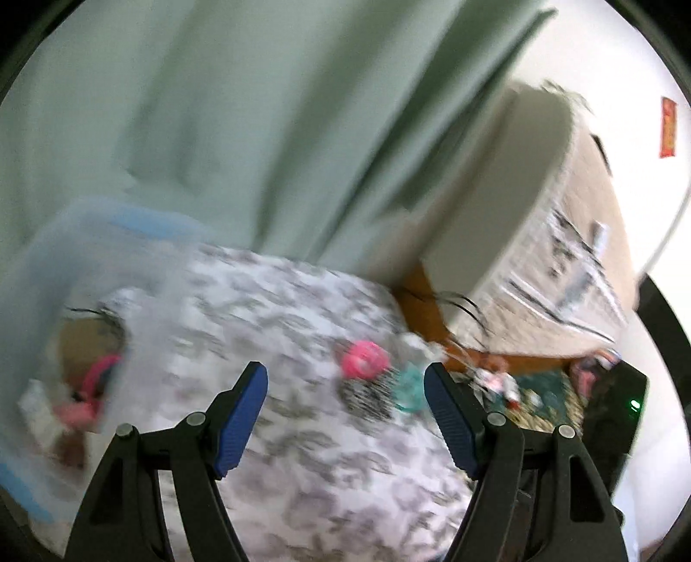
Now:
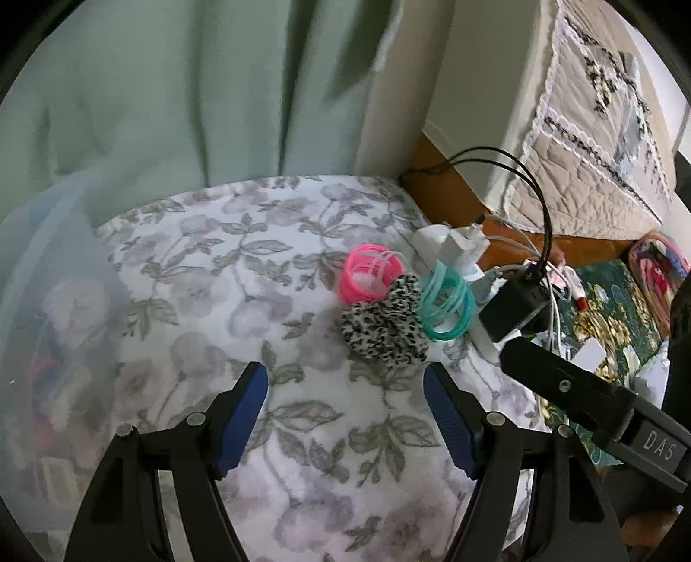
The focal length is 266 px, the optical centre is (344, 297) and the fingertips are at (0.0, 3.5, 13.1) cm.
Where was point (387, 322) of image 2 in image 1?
[372, 393]
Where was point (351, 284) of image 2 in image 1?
[353, 364]
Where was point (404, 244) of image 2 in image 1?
[388, 343]
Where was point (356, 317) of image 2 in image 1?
[352, 385]
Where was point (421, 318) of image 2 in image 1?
[393, 395]
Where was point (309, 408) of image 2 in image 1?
[317, 436]
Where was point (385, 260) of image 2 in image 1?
[376, 353]
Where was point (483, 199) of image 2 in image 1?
[449, 327]
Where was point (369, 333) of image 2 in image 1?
[359, 396]
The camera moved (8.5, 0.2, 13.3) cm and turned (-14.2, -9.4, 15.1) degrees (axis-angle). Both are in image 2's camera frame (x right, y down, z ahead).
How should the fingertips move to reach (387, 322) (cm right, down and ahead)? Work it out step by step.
Match in image 1: (372, 393)
Lens distortion: too large to triangulate
Estimated depth ≈ 23.7 cm
Right of the camera = (x - centre x) · depth / focal length = (387 - 344) · 23.7 / 266 = 3.8 cm
Down from the camera = (y - centre y) · depth / focal length = (322 - 297) · 23.7 / 266 = 2.2 cm
Offset = (right, down, depth) - fingertips = (3.8, 2.2, 23.7) - (0.0, 3.5, 13.1) = (3.8, -1.3, 10.6) cm
Between the fingers? no
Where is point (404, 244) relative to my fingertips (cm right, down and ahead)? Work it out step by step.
Match in image 1: (388, 343)
Lens distortion: small
Corrected for the turn = (388, 343) rotated by (14.2, 9.4, -15.1) degrees = (436, 258)
Shift in x = 436 - 404 = 32 px
Pixels from centre = 436 - 344 = 92 px
Depth = (focal length · move right - pixels from centre · move ahead) / shift = (266 · 8.5 - 92 · 13.3) / 32 = (2261 - 1223.6) / 32 = 1037.4 / 32 = 32.4 cm
Right of the camera ≈ 7.5 cm
Down from the camera ≈ -6.6 cm
Offset = (right, down, depth) - fingertips = (7.5, -6.6, 32.4) - (0.0, 3.5, 13.1) = (7.5, -10.1, 19.3) cm
Between the fingers? no
